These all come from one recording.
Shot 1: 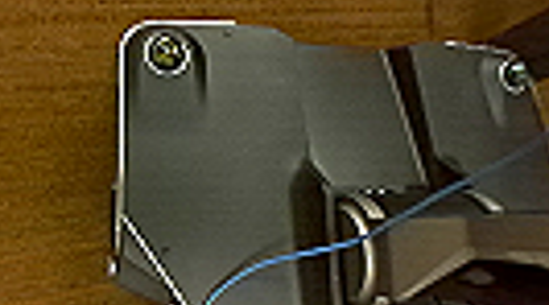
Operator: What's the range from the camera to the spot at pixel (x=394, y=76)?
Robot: about 60.4 centimeters
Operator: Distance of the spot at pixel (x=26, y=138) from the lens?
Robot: about 65.0 centimeters
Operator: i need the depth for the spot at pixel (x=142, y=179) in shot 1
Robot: about 40.3 centimeters
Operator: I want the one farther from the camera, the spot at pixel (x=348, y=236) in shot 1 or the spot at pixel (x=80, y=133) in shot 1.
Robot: the spot at pixel (x=80, y=133) in shot 1
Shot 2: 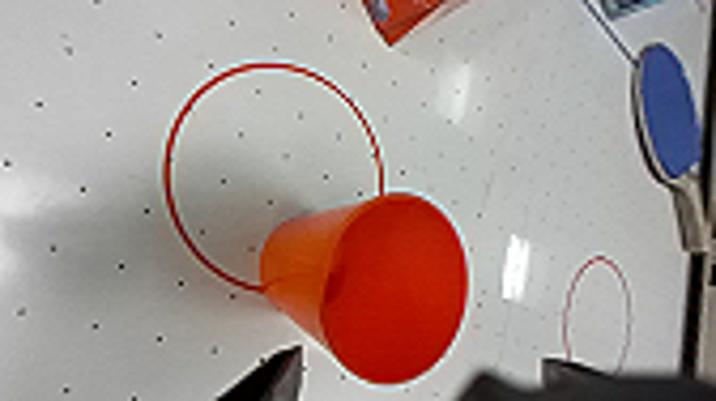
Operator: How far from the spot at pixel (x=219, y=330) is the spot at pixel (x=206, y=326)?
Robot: about 0.7 centimeters
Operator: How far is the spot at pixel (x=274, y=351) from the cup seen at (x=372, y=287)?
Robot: about 6.2 centimeters
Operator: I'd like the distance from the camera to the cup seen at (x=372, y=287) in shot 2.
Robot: about 20.1 centimeters
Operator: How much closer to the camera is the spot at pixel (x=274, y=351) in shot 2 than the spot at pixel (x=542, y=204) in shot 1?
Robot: 40.1 centimeters
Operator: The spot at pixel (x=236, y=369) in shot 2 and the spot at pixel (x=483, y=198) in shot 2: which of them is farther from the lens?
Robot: the spot at pixel (x=483, y=198) in shot 2
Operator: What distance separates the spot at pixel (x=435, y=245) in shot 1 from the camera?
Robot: about 31.8 centimeters
